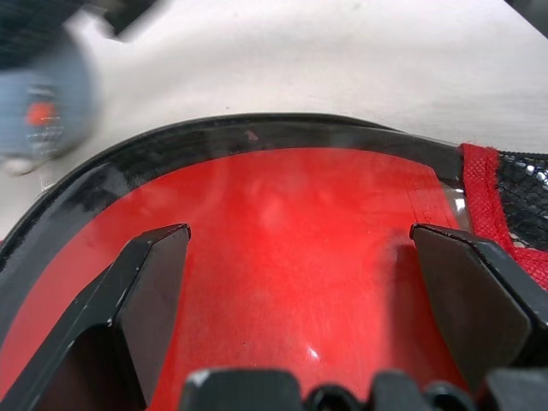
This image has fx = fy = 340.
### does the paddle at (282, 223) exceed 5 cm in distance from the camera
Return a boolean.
true

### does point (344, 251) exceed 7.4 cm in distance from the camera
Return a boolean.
true

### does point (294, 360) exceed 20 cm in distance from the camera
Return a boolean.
false

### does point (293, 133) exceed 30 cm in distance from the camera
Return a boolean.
false

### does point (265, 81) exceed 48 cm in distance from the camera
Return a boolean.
false

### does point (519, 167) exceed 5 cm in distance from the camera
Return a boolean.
true

